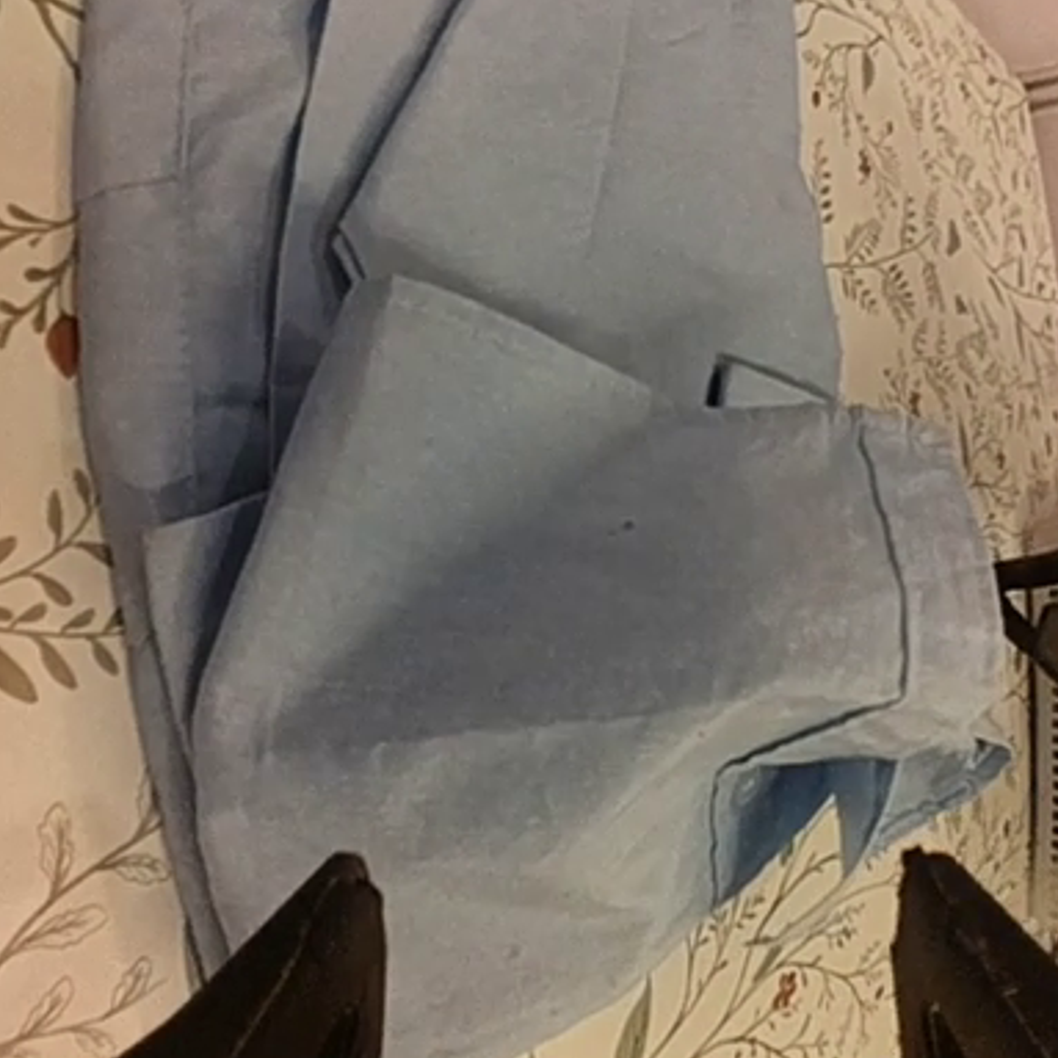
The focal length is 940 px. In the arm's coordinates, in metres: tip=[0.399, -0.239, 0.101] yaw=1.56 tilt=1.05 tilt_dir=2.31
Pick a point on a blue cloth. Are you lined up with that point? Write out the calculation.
Blue cloth: at (531, 595)
Spot straight below the gripper: (294, 797)
Error right in the image ≈ 0.041 m
Error up in the image ≈ 0.034 m
Image right, in the arm's axes = (cos(yaw), sin(yaw)) = (cos(1.56), sin(1.56)) = (0.011, 1.000)
Image up, in the arm's axes = (-sin(yaw), cos(yaw)) = (-1.000, 0.011)
Move = error right · image right + error up · image up = 0.041 · (0.011, 1.000) + 0.034 · (-1.000, 0.011) = (-0.034, 0.041) m
Target = tip + move = (0.399, -0.239) + (-0.034, 0.041) = (0.365, -0.198) m
Distance to move = √((-0.034)² + 0.041²) = 0.053 m
Lined up (within 0.02 m)? 0.053 ≥ 0.02, so no
